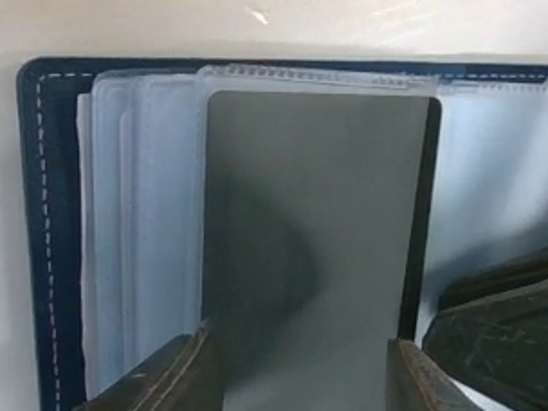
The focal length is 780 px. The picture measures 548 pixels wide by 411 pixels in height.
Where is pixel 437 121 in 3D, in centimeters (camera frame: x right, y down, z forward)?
(3.9, -2.0, 18.5)

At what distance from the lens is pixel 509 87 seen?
19.3 cm

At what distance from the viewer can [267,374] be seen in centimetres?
18.0

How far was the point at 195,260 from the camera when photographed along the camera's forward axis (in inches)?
6.63

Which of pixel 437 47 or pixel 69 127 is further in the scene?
pixel 437 47

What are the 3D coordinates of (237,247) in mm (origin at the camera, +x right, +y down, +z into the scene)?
(-8, 9, 171)

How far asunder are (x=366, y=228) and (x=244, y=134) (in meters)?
0.04

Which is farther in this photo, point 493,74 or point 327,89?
point 493,74

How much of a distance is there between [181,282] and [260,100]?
4.2 centimetres

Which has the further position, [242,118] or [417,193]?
[417,193]

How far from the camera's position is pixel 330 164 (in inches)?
6.86

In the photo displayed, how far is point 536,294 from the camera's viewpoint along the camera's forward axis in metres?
0.17

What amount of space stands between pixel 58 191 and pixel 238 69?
0.146 ft

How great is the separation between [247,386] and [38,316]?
1.92 inches

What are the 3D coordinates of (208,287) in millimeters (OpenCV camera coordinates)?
(-14, 18, 171)

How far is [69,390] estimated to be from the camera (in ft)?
0.56

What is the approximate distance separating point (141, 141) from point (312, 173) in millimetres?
38

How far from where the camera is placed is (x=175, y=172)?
0.533 ft

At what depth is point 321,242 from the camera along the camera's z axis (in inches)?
6.98

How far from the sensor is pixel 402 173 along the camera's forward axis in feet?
0.60
